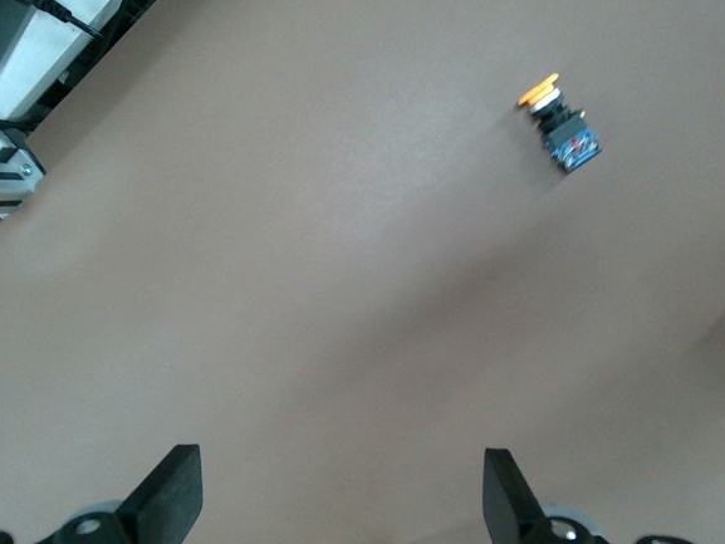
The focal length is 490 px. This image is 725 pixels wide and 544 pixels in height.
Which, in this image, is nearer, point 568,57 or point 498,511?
point 498,511

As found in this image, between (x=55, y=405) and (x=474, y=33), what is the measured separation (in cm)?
60.5

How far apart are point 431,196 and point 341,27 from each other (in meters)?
0.178

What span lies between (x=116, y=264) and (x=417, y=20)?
1.292ft

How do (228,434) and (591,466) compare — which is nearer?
(591,466)

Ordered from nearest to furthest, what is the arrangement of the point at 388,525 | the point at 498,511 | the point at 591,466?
the point at 498,511, the point at 591,466, the point at 388,525

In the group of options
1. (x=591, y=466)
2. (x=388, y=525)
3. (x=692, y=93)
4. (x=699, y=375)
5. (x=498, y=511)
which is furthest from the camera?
(x=388, y=525)

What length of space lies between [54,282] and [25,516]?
31.0 cm

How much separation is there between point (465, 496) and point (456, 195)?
0.325 meters

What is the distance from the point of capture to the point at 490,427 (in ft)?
1.650

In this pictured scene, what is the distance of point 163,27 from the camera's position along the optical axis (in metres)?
0.478

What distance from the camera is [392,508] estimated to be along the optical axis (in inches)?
21.04

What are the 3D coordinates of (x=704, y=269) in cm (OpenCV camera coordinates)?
(32.5, -0.2, 44.7)

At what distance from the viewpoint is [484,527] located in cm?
52.3

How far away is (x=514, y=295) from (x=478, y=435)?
0.155m

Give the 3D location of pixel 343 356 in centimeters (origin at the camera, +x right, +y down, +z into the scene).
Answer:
(-2.0, 8.9, 51.1)

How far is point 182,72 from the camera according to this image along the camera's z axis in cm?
48.3

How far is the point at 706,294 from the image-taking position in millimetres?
451

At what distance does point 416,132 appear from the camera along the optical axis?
1.516 feet

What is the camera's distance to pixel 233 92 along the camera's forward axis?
1.574ft

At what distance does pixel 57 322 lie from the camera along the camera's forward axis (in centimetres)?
55.1

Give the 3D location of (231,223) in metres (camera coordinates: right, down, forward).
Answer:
(-0.133, -0.050, 0.503)

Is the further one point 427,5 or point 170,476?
point 427,5
